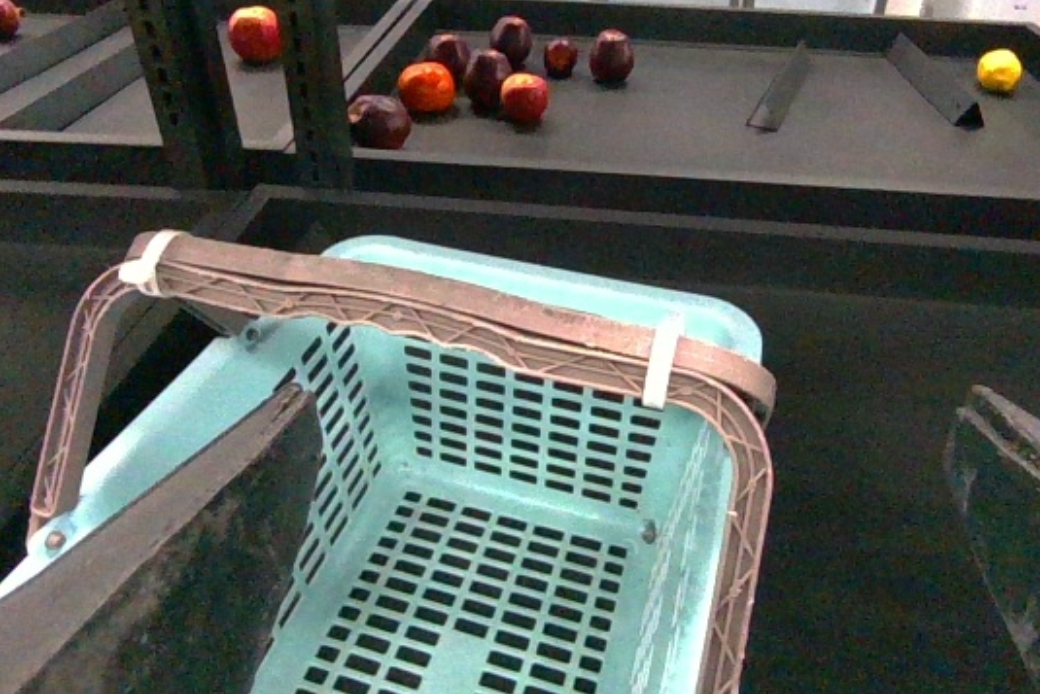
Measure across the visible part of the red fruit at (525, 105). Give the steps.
Physical span ≈ 7.4 cm
Edge pixels: (525, 74), (525, 123)
Span in pixels = 123 - 74 = 49 px
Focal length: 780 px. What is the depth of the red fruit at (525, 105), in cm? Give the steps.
Depth = focal length * physical span / span in pixels = 780 * 7.4 / 49 = 117.8 cm
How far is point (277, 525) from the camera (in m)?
0.088
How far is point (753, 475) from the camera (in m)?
0.263
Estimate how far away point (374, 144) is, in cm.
109.0
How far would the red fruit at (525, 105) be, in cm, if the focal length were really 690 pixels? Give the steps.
Depth = focal length * physical span / span in pixels = 690 * 7.4 / 49 = 104.2 cm
